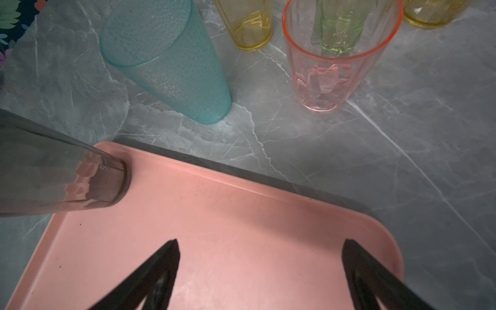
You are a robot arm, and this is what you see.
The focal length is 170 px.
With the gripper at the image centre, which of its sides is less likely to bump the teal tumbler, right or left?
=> right
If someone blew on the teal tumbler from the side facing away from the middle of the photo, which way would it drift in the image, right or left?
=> right
